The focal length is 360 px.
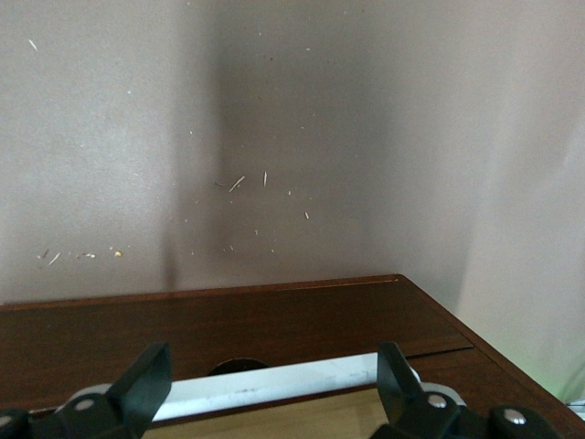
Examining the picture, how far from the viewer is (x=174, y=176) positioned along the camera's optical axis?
261mm

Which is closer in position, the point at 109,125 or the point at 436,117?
the point at 109,125

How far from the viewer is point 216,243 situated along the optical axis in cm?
28.5

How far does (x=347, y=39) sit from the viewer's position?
26.6 centimetres

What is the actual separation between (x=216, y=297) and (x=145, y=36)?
0.193 m

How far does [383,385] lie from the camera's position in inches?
5.46

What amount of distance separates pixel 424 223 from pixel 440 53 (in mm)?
148

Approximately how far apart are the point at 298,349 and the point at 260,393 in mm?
80

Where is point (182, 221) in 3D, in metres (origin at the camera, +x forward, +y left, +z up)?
(0.272, 0.087, 0.001)

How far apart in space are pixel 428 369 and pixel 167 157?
0.730 feet

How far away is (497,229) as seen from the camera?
1.193 feet

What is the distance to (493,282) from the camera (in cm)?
38.5

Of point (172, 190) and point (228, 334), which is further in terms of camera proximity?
point (172, 190)

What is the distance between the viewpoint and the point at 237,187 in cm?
27.6

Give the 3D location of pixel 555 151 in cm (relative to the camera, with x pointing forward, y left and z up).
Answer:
(35.4, -26.2, 7.3)

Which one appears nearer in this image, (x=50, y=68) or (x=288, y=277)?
(x=50, y=68)

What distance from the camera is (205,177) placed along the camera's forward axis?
0.878 ft

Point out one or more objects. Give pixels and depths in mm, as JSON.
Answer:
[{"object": "white bar handle", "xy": [282, 386], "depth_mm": 149}]
